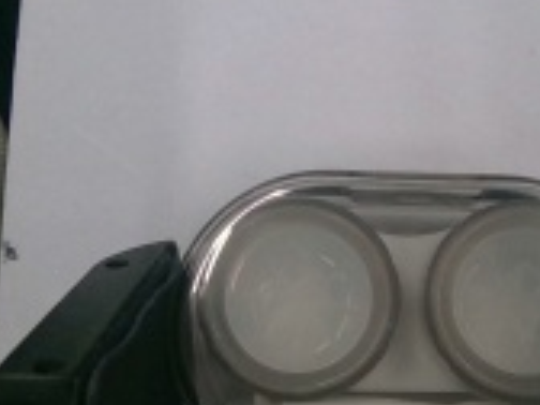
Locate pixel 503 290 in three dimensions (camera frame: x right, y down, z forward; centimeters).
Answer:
(2.7, 1.0, 7.8)

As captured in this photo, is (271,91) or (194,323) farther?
(271,91)

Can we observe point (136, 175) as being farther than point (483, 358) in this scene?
Yes

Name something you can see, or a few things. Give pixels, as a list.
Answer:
- clear oval case [413,313]

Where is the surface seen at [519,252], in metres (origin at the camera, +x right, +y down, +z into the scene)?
(0.029, 0.006, 0.079)

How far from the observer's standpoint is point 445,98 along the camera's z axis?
11.5 centimetres

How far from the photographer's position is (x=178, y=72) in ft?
0.400

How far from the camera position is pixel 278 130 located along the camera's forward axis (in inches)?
4.64

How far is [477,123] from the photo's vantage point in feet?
0.374

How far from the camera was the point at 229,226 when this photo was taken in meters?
0.085

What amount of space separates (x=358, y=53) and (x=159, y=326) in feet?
0.200

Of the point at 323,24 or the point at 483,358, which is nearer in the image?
the point at 483,358

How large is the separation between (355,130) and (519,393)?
2.16 inches

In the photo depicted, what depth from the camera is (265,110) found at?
0.119 meters

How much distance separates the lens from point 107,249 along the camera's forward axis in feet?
0.386

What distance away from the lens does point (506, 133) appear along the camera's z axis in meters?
0.113
